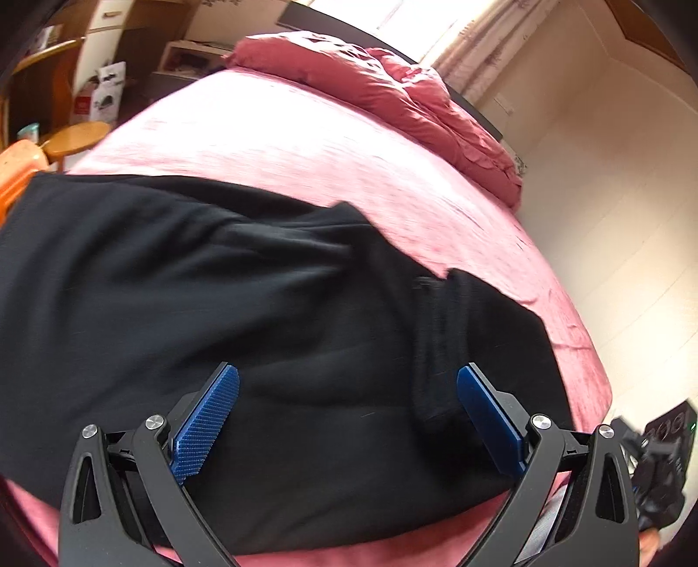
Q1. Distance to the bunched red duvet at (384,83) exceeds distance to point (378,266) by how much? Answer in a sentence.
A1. That's about 56.7 cm.

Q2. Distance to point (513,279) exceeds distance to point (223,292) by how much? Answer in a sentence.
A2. That's about 34.7 cm.

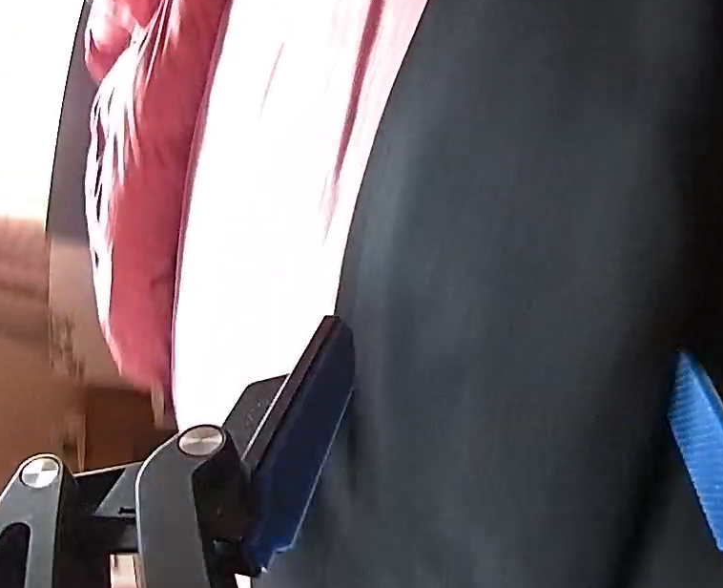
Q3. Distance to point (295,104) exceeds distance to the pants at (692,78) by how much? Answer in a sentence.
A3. That's about 28.8 cm.

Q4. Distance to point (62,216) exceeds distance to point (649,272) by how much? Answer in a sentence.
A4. That's about 169.6 cm.

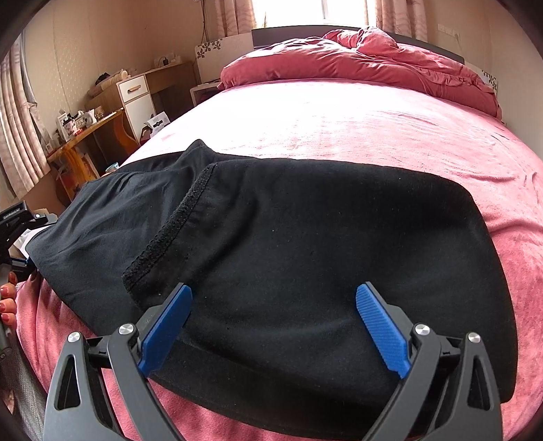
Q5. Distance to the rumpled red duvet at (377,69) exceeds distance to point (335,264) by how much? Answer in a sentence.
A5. That's about 59.1 cm.

